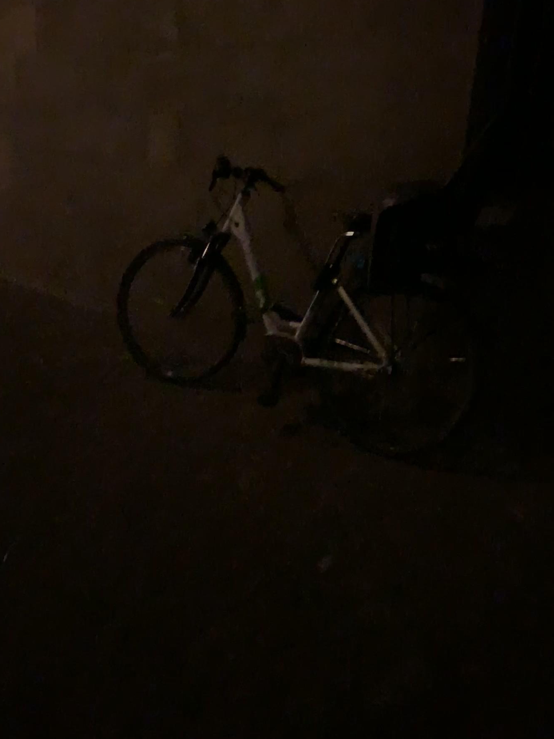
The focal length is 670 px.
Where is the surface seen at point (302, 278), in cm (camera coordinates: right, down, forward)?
(13, -45, 330)

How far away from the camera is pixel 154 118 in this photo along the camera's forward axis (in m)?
3.62

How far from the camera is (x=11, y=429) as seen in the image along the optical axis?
2844 mm

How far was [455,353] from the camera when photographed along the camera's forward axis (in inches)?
103

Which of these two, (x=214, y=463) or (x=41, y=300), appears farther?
(x=41, y=300)

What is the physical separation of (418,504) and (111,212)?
2.66 meters

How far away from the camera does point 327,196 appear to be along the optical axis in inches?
121

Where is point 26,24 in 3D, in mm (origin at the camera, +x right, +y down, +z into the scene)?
(-1551, -2135, 4094)

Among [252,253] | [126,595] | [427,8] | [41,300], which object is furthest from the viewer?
[41,300]

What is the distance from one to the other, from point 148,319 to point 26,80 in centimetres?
178

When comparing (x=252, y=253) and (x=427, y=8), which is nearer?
(x=427, y=8)

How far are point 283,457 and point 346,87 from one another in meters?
1.62

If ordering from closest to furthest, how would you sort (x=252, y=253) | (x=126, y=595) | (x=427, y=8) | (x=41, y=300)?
(x=126, y=595) < (x=427, y=8) < (x=252, y=253) < (x=41, y=300)

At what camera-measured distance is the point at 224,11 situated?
319cm

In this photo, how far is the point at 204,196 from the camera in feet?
11.6

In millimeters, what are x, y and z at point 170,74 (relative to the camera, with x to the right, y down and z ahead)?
(-560, -1553, 3484)

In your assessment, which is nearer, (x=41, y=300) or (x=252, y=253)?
(x=252, y=253)

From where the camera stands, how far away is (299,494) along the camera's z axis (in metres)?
2.42

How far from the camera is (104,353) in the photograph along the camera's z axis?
3.58 m

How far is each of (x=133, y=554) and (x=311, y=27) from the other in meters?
2.32

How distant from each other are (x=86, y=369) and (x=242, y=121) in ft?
4.81

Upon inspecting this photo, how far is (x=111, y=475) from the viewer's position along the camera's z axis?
8.24ft

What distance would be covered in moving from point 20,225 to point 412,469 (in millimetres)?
3415
